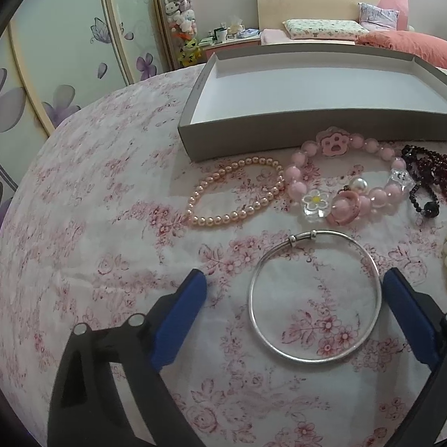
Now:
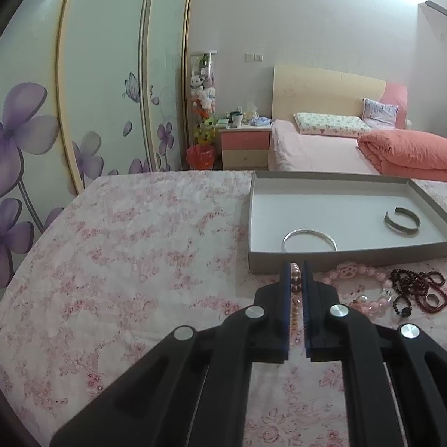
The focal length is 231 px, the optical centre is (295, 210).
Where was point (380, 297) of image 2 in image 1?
[389, 182]
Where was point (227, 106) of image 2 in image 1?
[210, 25]
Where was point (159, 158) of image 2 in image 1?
hidden
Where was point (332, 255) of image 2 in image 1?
[308, 115]
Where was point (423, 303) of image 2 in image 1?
out of view
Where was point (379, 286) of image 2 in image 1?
[386, 167]
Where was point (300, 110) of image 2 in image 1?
[289, 17]
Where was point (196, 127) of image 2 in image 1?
[179, 52]
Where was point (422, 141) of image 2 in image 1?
[426, 42]
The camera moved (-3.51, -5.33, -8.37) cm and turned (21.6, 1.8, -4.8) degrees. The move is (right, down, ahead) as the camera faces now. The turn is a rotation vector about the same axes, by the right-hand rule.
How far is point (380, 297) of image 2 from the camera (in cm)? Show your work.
In image 1: (389, 182)
Lens distortion: too large to triangulate
Estimated depth ~ 23.0 cm
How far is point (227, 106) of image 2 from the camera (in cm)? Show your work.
In image 1: (210, 25)
Lens distortion: too large to triangulate
Estimated depth ~ 203.5 cm
